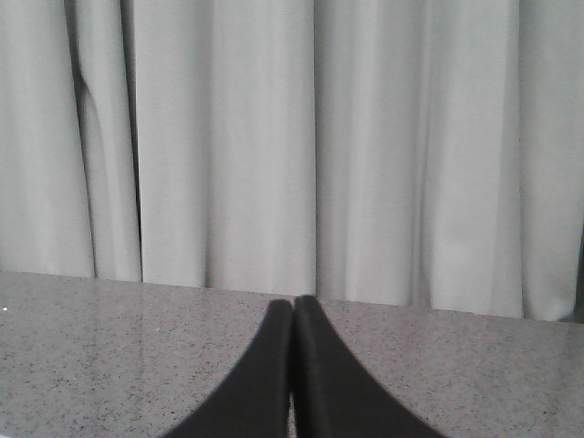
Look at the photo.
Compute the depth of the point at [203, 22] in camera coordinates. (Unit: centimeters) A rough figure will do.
Approximately 63 centimeters
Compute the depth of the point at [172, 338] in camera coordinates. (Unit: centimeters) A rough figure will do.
Approximately 53 centimeters
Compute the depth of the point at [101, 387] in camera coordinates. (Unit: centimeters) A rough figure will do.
Approximately 43 centimeters
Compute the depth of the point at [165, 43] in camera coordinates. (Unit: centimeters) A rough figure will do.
Approximately 60 centimeters
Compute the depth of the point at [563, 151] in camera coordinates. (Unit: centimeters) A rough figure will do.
Approximately 61 centimeters
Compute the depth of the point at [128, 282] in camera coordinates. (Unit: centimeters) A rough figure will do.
Approximately 68 centimeters
